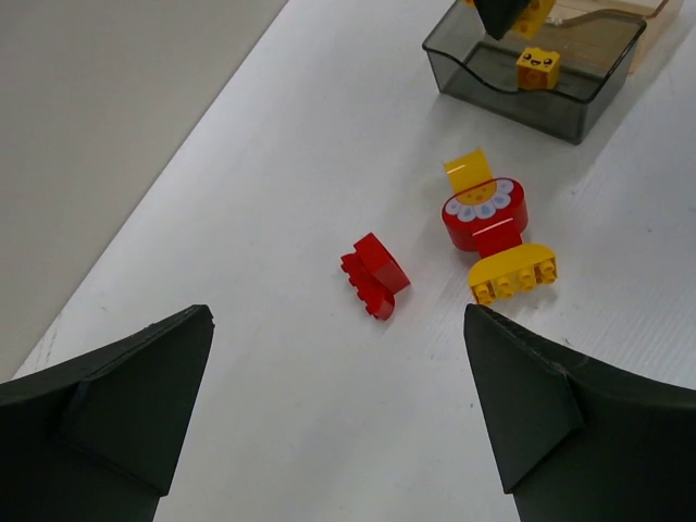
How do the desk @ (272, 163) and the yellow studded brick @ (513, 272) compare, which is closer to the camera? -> the yellow studded brick
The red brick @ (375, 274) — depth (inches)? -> 13.3 inches
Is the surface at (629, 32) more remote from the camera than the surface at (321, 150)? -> nope
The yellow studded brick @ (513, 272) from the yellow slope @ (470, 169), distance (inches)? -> 3.6 inches
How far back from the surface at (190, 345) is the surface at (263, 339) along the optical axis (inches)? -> 11.4 inches
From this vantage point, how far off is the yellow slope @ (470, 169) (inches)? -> 13.3 inches
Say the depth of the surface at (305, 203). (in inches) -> 18.1 inches
